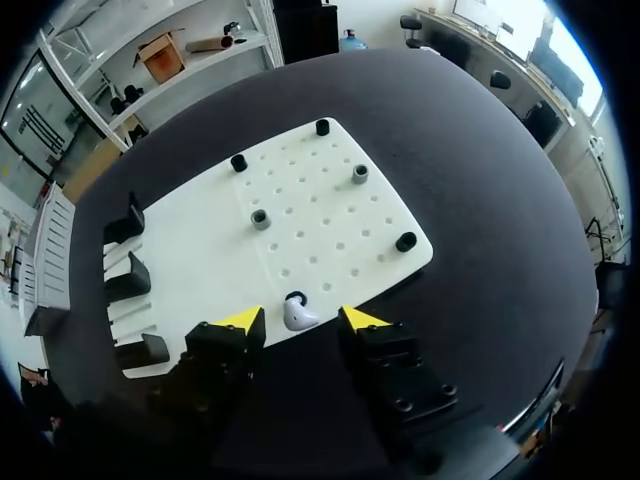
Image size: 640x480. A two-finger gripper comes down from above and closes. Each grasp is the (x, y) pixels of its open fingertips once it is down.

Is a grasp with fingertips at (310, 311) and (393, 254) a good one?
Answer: No

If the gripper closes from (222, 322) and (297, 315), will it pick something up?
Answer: No

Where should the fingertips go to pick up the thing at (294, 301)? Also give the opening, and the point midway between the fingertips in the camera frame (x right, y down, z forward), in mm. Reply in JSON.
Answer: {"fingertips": [[263, 335], [346, 290]], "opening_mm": 59, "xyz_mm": [-2, 50, 122]}

